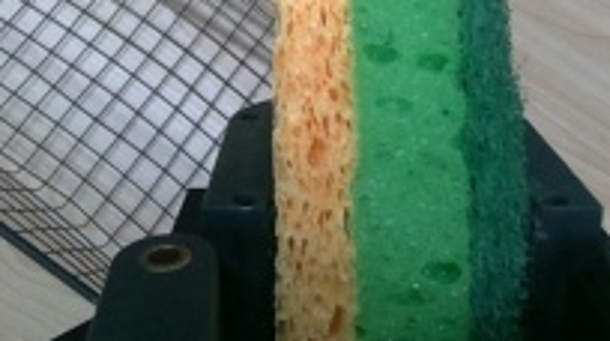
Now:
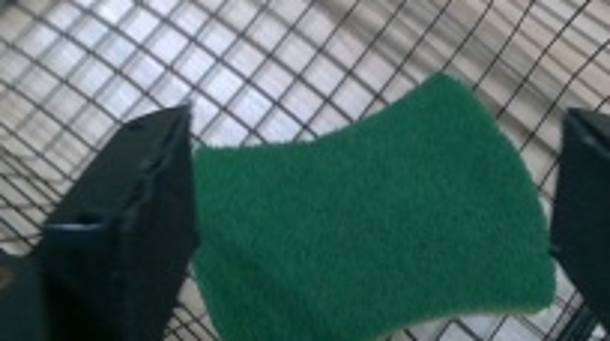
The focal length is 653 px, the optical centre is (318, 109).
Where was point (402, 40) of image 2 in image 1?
[225, 25]
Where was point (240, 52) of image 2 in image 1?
[105, 38]
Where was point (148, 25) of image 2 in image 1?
[34, 20]
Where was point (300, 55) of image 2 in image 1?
[150, 39]
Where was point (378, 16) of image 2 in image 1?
[208, 8]
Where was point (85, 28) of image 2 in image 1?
out of view
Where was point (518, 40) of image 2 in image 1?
hidden
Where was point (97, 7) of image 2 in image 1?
out of view
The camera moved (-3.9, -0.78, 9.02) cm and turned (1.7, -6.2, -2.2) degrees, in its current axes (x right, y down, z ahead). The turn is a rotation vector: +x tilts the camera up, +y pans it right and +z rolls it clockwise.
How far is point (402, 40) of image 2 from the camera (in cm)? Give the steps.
Same point in image 1: (225, 25)
Lens distortion: small
Corrected for the turn = (225, 25) rotated by (-1.7, 6.2, 2.2) degrees = (299, 43)
Parallax in x = 299 - 402 = -103 px
Pixels from centre = 299 - 318 = -19 px
Depth = (focal length × move right - pixels from centre × move ahead) / parallax = (653 × (-3.9) - (-19) × 9.02) / (-103) = (-2546.7 - (-171.38)) / (-103) = -2375.32 / (-103) = 23.1 cm
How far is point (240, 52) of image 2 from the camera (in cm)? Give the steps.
Same point in image 1: (105, 38)
Lens distortion: small
Corrected for the turn = (105, 38) rotated by (-1.7, 6.2, 2.2) degrees = (184, 53)
Parallax in x = 184 - 240 = -56 px
Pixels from centre = 184 - 318 = -134 px
Depth = (focal length × move right - pixels from centre × move ahead) / parallax = (653 × (-3.9) - (-134) × 9.02) / (-56) = (-2546.7 - (-1208.68)) / (-56) = -1338.02 / (-56) = 23.9 cm
